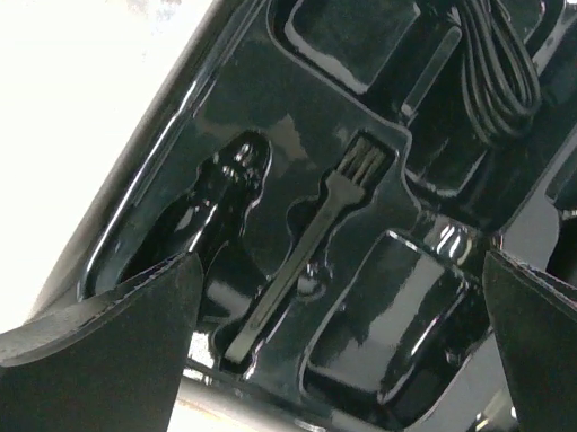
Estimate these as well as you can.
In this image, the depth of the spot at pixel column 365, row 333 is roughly 6.6 inches.
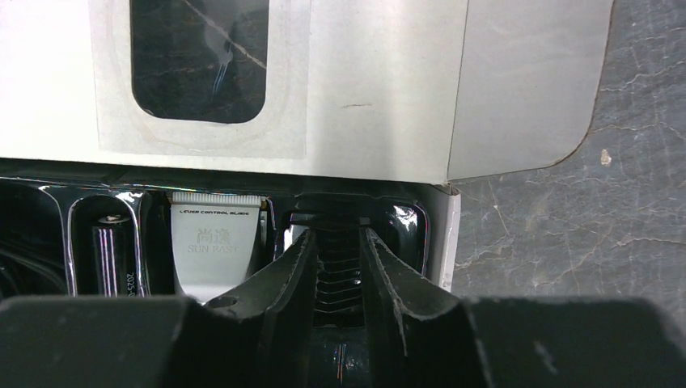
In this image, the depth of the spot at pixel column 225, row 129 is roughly 4.9 inches.
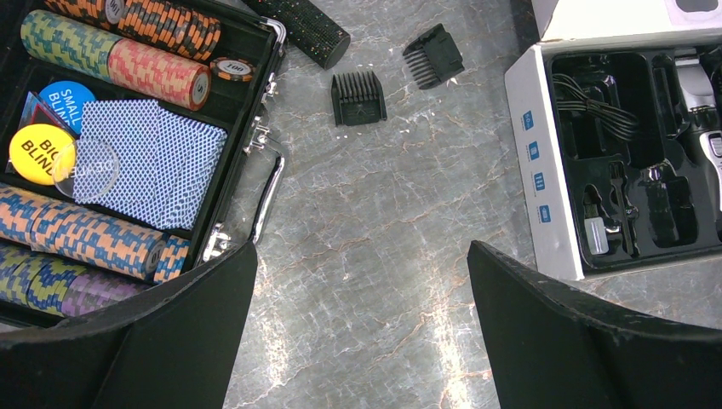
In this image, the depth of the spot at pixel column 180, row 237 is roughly 12.0 inches.
